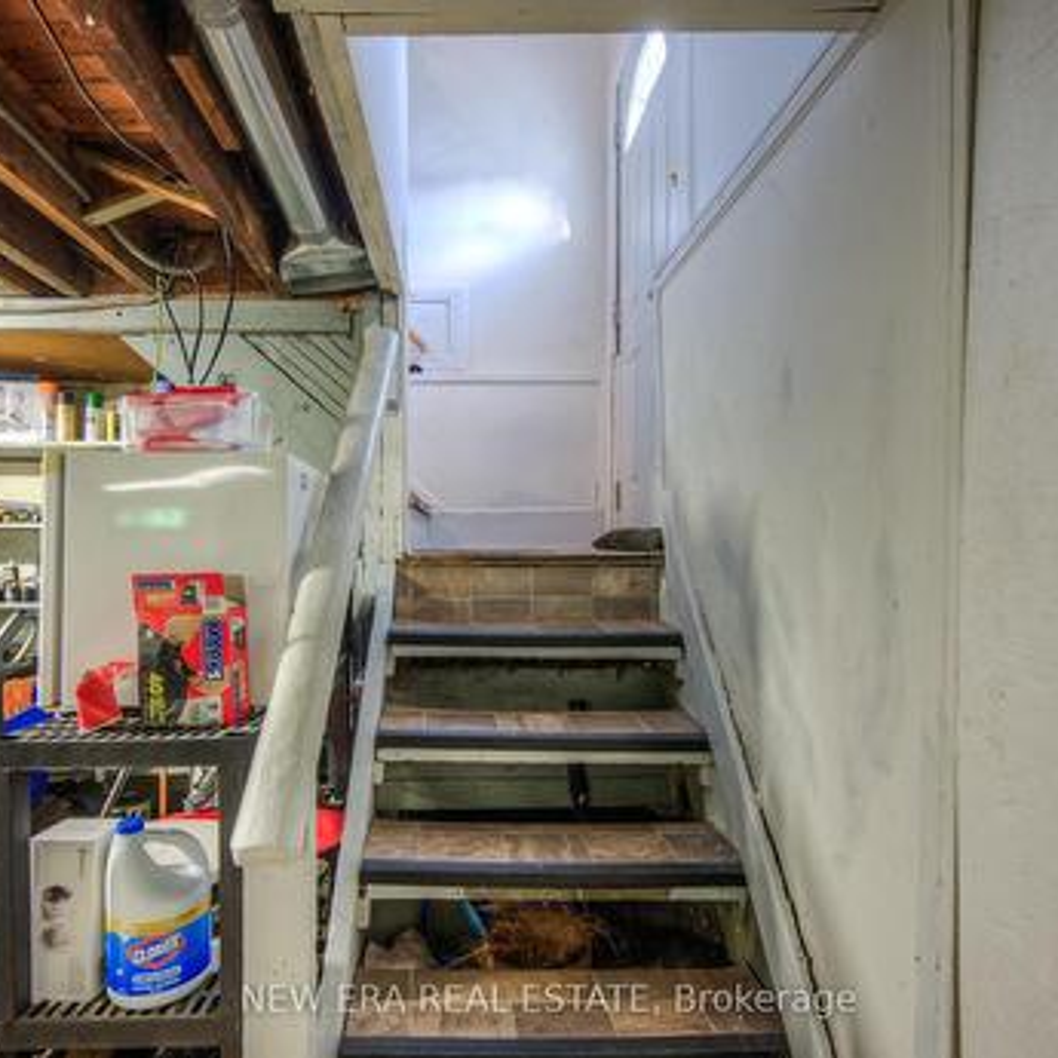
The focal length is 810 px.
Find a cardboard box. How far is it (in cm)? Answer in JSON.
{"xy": [69, 909], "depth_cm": 140.0}
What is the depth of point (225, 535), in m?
1.53
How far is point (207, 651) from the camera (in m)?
1.44
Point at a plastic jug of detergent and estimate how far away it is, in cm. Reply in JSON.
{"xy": [157, 918], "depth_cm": 139.7}
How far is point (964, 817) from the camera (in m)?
1.15
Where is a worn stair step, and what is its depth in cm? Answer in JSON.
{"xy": [547, 857], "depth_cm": 184.7}
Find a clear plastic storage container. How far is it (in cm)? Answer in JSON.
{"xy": [194, 418], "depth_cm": 159.3}
